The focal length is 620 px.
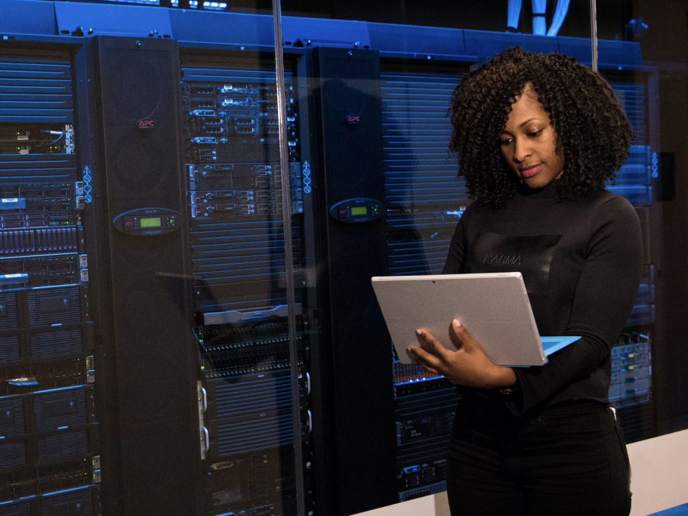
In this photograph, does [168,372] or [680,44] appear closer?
[168,372]

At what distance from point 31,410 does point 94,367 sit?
22 centimetres

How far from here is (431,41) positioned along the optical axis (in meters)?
2.48

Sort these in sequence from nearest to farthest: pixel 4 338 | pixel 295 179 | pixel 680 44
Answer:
pixel 4 338
pixel 295 179
pixel 680 44

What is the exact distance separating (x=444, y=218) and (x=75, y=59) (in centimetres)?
146

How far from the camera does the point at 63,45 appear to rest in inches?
79.0

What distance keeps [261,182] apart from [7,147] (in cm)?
81

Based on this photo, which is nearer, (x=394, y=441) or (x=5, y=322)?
(x=5, y=322)

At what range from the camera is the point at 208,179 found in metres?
2.18

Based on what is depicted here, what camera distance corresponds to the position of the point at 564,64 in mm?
1350

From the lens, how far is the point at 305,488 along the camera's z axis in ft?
7.67

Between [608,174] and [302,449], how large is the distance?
152 cm

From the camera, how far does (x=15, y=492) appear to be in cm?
195

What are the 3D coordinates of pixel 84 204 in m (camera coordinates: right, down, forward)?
(-0.84, -0.17, 2.03)

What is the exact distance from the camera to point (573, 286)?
48.4 inches

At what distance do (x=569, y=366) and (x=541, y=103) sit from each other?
556 millimetres

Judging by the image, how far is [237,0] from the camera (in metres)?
2.21

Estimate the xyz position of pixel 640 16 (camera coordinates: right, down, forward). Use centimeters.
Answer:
(138, -113, 290)

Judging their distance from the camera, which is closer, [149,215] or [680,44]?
[149,215]

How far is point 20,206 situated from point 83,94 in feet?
1.36

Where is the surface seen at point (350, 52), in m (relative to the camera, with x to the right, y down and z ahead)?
(0.03, -0.77, 2.33)

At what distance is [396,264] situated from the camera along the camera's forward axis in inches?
96.5

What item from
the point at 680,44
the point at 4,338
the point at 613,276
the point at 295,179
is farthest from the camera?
the point at 680,44
